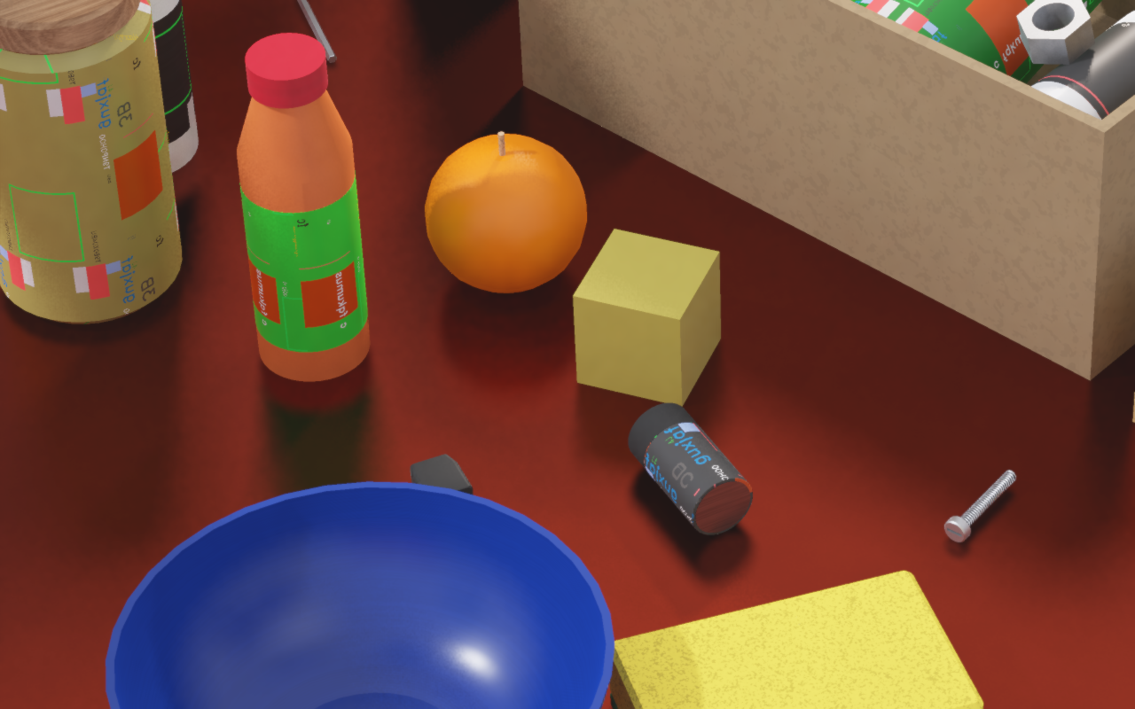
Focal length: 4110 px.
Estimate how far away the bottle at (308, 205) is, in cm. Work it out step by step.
Real size ≈ 4.3 cm
Edges: (243, 212), (357, 201)
Size in pixels = √((357 − 243)² + (212 − 201)²) = 115 px
Depth = focal length × real size / size in pixels = 4110 × 4.3 / 115 = 153.7 cm
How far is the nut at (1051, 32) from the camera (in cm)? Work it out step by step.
Real size ≈ 2.8 cm
Edges: (1021, 32), (1092, 32)
Size in pixels = 1092 − 1021 = 71 px
Depth = focal length × real size / size in pixels = 4110 × 2.8 / 71 = 162.1 cm
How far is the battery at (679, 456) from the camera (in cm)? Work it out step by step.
Real size ≈ 5.6 cm
Edges: (642, 413), (737, 523)
Size in pixels = √((737 − 642)² + (523 − 413)²) = 145 px
Depth = focal length × real size / size in pixels = 4110 × 5.6 / 145 = 158.7 cm
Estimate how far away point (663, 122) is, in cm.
169.2
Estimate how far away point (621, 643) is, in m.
1.442
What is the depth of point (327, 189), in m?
1.548
